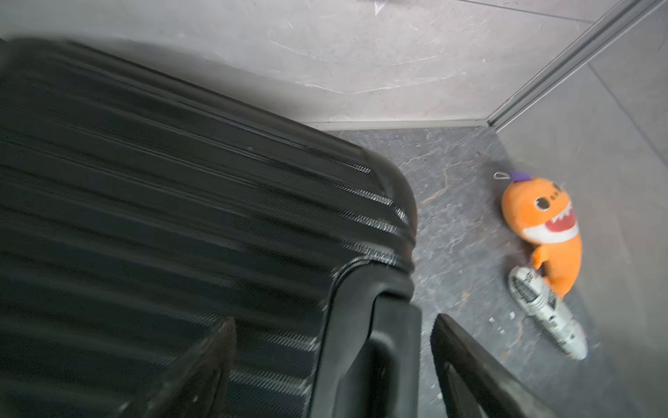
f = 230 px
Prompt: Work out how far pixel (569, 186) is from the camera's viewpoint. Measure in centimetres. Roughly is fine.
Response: Approximately 49cm.

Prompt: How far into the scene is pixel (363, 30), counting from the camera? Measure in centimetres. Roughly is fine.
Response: Approximately 33cm.

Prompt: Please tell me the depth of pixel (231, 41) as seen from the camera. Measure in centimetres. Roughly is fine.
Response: Approximately 30cm.

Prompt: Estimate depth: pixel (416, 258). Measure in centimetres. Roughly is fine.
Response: Approximately 41cm.

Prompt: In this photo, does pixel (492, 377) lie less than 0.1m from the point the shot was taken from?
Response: Yes.

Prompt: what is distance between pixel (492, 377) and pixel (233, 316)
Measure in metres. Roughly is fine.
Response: Approximately 0.14m.

